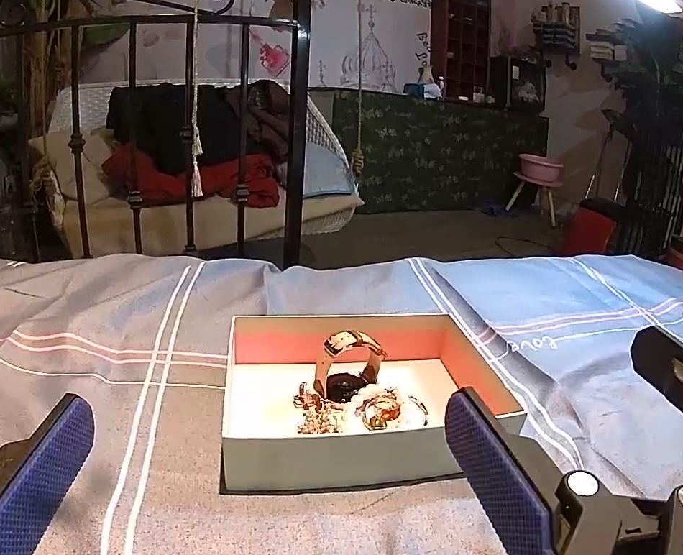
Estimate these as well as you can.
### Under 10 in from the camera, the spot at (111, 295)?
No.

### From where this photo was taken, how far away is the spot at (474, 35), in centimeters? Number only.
290.6

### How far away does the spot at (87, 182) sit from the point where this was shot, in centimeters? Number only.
130.0

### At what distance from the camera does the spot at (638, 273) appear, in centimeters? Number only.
65.9

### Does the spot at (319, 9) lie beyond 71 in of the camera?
Yes.

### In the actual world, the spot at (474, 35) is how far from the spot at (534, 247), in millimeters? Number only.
1723

